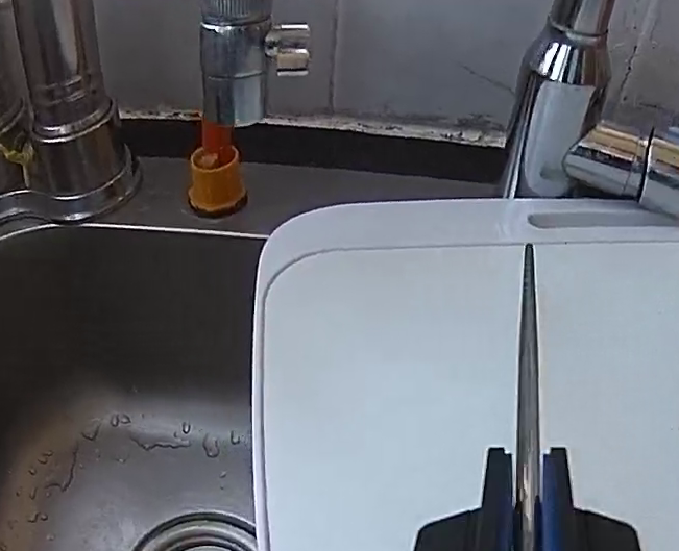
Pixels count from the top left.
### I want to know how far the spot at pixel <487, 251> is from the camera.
Approximately 28.3 cm

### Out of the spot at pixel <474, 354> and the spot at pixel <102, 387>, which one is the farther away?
The spot at pixel <102, 387>

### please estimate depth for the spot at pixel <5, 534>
Approximately 37.2 cm

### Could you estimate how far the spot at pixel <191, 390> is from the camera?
Approximately 43.2 cm

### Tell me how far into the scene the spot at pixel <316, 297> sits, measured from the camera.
Approximately 26.2 cm

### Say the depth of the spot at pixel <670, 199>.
Approximately 28.7 cm

